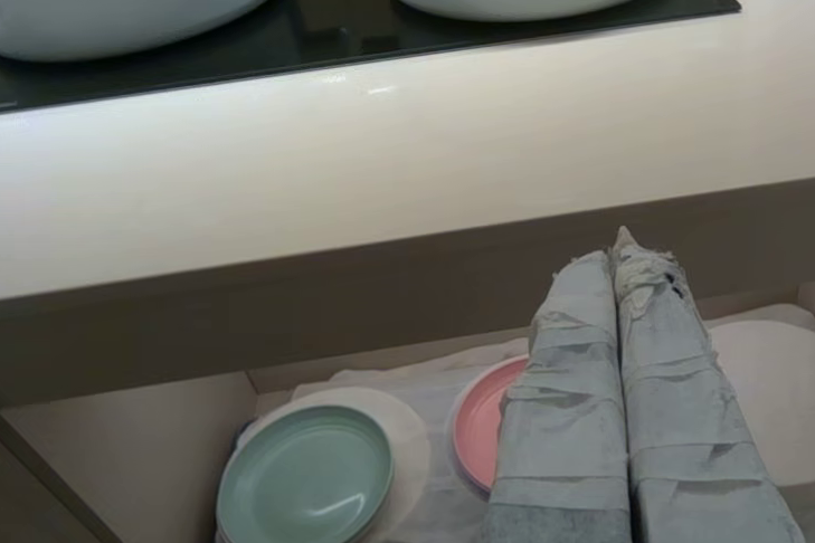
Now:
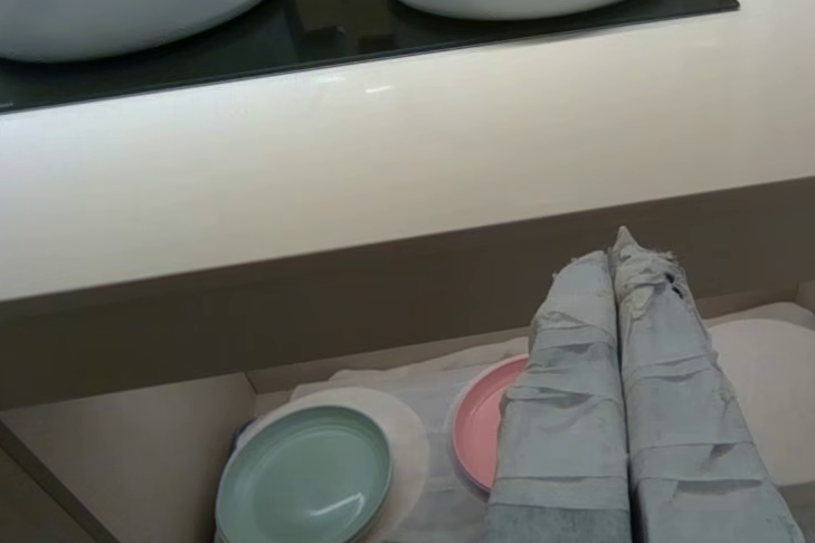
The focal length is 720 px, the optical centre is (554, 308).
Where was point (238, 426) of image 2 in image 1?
[239, 425]
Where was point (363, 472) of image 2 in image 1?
[364, 471]
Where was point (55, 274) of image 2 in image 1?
[59, 272]
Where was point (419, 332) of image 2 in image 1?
[421, 331]
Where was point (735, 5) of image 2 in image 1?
[736, 7]
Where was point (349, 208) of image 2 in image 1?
[352, 208]
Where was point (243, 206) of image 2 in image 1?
[246, 205]
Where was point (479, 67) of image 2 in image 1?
[481, 68]
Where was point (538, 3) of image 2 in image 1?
[540, 5]
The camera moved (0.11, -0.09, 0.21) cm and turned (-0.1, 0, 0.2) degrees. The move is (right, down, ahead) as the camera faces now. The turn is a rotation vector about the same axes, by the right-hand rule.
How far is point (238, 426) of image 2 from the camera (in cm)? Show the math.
Match in image 1: (239, 425)
Lens distortion: small
Without the rotation = (239, 425) rotated by (0.1, 0, -0.2) degrees = (239, 425)
Disparity in x = 239 - 238 = 1 px, too small to triangulate
Depth ≈ 89.9 cm
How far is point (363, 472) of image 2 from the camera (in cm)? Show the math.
Match in image 1: (364, 471)
Lens distortion: small
Without the rotation = (364, 471) rotated by (0.1, 0, -0.2) degrees = (365, 470)
Disparity in x = 365 - 363 = 2 px, too small to triangulate
Depth ≈ 78.2 cm
